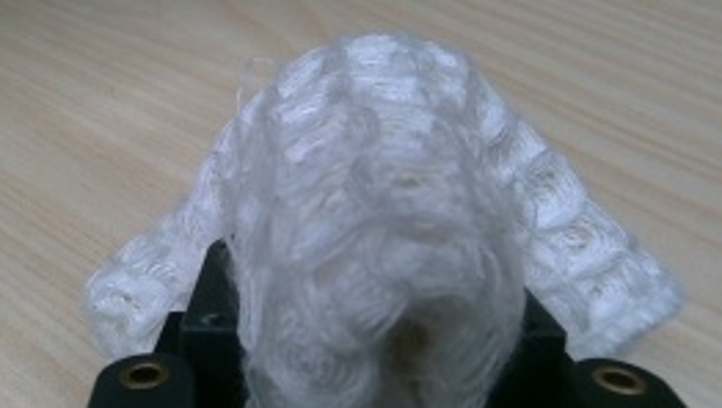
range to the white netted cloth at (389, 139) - 77 millimeters
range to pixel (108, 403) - 59 millimeters
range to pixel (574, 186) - 106 millimeters
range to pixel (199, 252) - 97 millimeters
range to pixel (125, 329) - 94 millimeters
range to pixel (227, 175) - 96 millimeters
